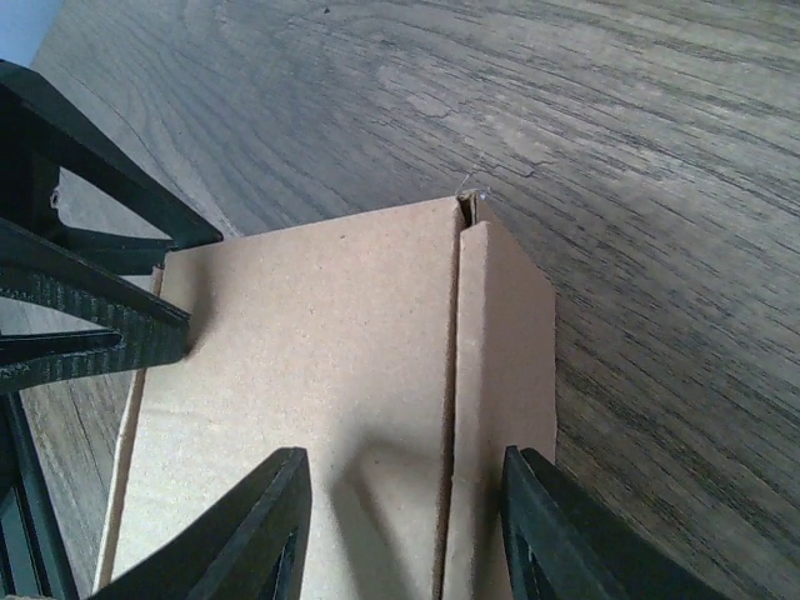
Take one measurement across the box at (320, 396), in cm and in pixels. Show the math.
True size ≈ 12.3 cm
Edges: (130, 396), (554, 396)
Size in pixels = 554 − 130 = 424 px
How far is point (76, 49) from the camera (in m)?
0.407
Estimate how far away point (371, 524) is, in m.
0.093
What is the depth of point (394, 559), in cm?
8.9
